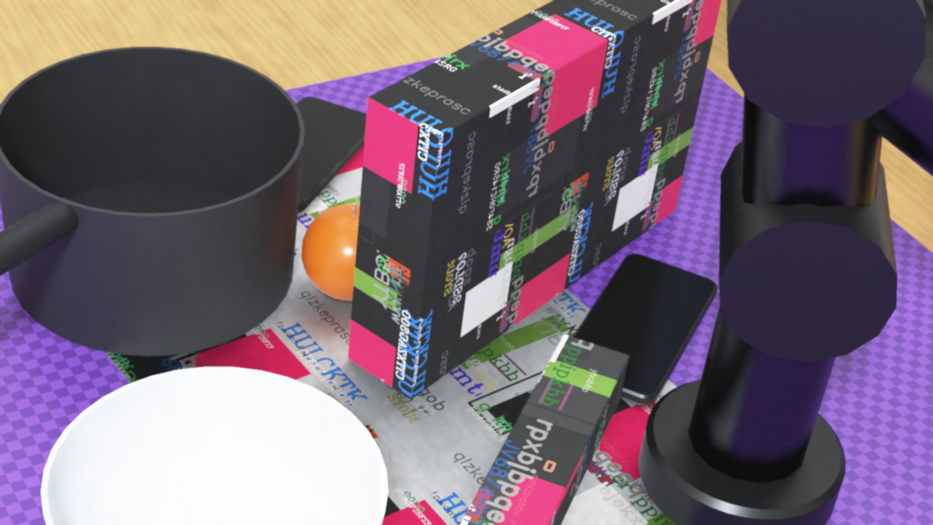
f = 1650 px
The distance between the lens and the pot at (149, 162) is 1.21 m.
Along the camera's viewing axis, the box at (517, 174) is 1.04 m out.
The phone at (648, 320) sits 1.14 m from the camera.
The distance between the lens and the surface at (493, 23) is 3.02 m.
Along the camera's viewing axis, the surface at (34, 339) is 1.08 m out.
